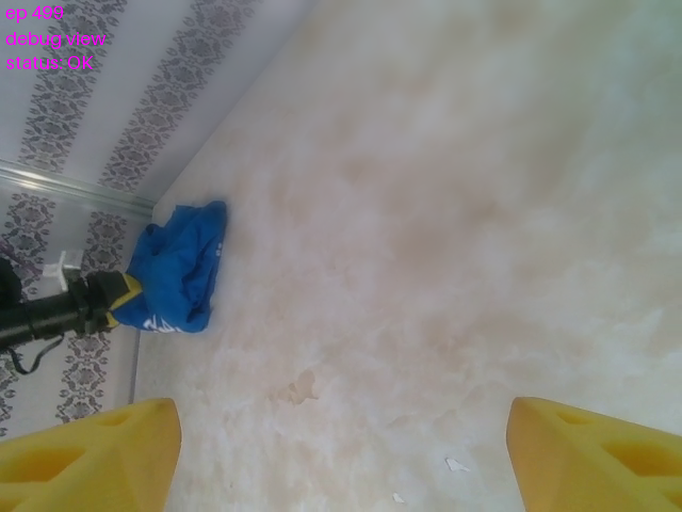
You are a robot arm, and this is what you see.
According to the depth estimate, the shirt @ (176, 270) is 53 cm from the camera.
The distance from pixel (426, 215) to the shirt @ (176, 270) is 36 cm.
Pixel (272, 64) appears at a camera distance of 55 cm.
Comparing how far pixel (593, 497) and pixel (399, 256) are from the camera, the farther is pixel (399, 256).
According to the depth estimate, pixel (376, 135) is 36 cm from the camera.
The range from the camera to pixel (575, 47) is 23 cm.
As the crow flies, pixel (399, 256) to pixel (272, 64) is 38 cm.
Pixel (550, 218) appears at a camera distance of 23 cm.
